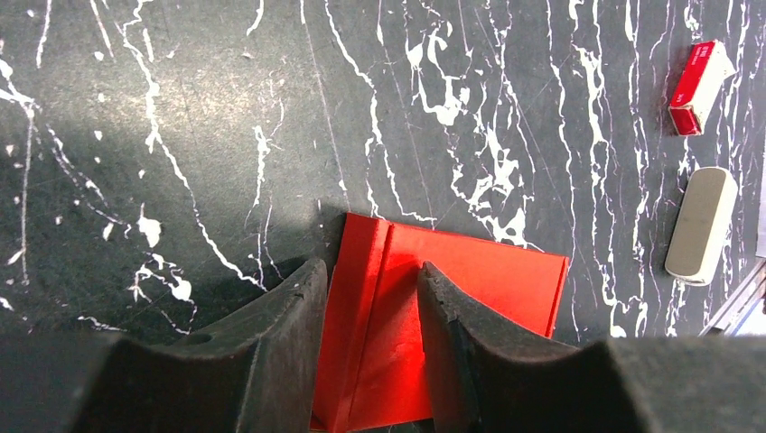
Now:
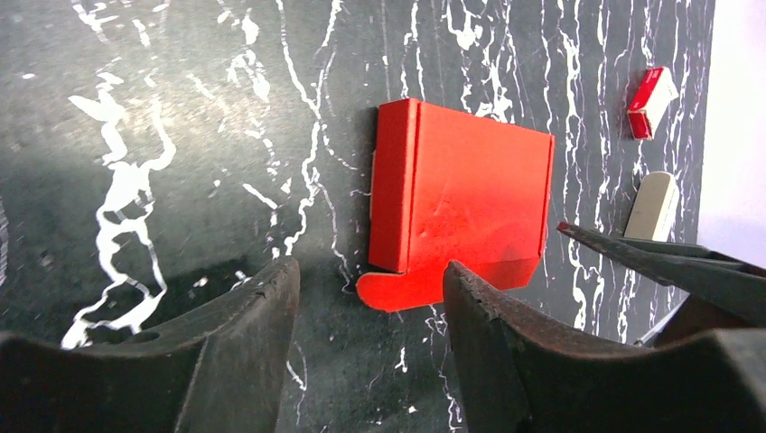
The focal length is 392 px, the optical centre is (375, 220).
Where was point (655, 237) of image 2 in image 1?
[708, 248]
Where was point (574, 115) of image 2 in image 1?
[600, 140]
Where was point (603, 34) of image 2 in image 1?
[633, 26]
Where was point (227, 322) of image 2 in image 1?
on the gripper
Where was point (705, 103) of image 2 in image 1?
out of view
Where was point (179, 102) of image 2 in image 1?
hidden
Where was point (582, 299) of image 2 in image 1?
[621, 335]
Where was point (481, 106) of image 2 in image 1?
[478, 184]
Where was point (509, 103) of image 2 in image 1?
[514, 164]
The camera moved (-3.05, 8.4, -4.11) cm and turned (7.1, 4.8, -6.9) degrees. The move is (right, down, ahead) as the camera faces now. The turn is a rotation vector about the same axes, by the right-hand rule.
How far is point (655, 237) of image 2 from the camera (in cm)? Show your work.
Match in image 1: (708, 248)
Lens distortion: small
Corrected for the turn = (708, 248) rotated by (-7.1, -4.8, 6.9) degrees = (653, 331)
Shift in y = 331 − 237 = 94 px
Pixels from centre = 331 − 220 = 111 px
Depth = (focal length × move down − pixels from centre × move ahead) ÷ shift = (392 × 8.4 − 111 × (-4.11)) ÷ 94 = (3292.8 − (-456.21)) ÷ 94 = 3749.01 ÷ 94 = 39.9 cm
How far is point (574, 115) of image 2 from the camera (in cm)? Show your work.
Match in image 1: (600, 140)
Lens distortion: small
Corrected for the turn = (600, 140) rotated by (-7.1, -4.8, 6.9) degrees = (560, 216)
Shift in y = 216 − 115 = 101 px
Pixels from centre = 216 − 220 = -4 px
Depth = (focal length × move down − pixels from centre × move ahead) ÷ shift = (392 × 8.4 − (-4) × (-4.11)) ÷ 101 = (3292.8 − 16.44) ÷ 101 = 3276.36 ÷ 101 = 32.4 cm
